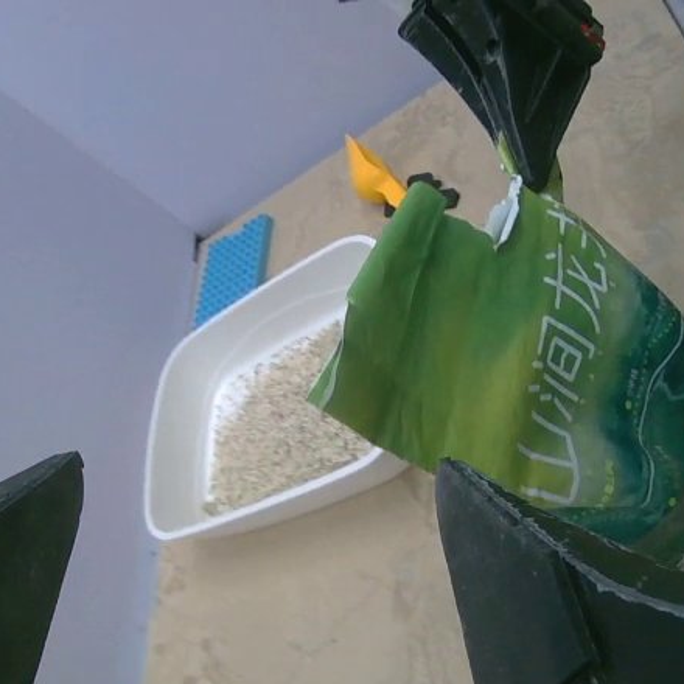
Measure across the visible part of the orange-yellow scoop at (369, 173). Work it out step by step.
Actual size ≈ 4.4 cm
Endpoints: (355, 188), (381, 161)
Apparent size = √((381 - 355)² + (188 - 161)²) = 37 px
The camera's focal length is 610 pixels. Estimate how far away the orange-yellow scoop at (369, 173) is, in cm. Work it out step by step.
Depth = focal length · actual size / apparent size = 610 · 4.4 / 37 = 72.5 cm
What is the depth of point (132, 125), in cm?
91.7
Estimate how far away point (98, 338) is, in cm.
86.0
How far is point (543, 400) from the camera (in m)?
0.29
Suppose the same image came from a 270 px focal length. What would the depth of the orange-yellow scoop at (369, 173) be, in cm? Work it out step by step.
Depth = focal length · actual size / apparent size = 270 · 4.4 / 37 = 32.1 cm
